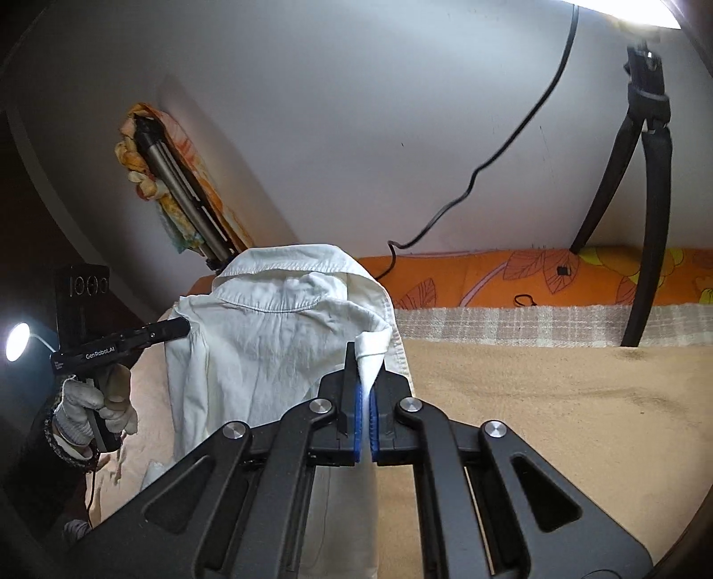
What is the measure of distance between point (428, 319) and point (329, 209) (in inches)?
6.53

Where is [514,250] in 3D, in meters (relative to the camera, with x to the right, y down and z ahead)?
(0.167, -0.032, 0.259)

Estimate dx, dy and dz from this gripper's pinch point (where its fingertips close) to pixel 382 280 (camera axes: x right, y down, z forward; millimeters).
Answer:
(27, -37, 187)

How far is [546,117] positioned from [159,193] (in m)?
0.42

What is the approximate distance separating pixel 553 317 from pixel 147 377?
61.3 centimetres

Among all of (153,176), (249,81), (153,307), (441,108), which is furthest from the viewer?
(153,307)

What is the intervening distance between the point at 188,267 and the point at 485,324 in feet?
2.26

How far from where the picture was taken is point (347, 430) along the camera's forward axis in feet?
0.23

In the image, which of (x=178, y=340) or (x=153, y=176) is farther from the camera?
(x=153, y=176)

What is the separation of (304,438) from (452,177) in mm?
229

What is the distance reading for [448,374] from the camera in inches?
8.02

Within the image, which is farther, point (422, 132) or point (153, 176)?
point (153, 176)

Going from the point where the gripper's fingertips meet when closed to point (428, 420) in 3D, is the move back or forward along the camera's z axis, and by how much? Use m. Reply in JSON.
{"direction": "back", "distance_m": 0.059}

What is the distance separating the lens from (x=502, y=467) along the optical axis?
0.156 ft

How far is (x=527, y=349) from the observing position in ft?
0.61

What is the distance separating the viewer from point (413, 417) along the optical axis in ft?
0.24

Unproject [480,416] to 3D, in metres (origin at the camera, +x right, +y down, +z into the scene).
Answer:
(0.090, 0.100, 0.170)

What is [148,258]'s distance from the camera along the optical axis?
0.71 m

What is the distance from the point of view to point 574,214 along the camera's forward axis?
19.1cm

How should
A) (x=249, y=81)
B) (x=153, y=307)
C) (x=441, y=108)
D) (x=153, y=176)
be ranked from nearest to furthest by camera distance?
1. (x=441, y=108)
2. (x=249, y=81)
3. (x=153, y=176)
4. (x=153, y=307)

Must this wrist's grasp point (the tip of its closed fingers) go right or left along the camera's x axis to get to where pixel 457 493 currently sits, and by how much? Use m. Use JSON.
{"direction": "right", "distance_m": 0.020}

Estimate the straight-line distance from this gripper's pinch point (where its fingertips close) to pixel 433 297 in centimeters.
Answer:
16.2

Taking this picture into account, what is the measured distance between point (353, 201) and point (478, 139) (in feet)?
0.49

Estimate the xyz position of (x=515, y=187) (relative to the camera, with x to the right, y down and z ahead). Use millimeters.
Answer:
(137, -81, 202)

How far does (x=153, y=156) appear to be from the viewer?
0.25 meters

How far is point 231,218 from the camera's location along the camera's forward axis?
33.6 centimetres

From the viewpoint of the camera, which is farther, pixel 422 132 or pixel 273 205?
pixel 273 205
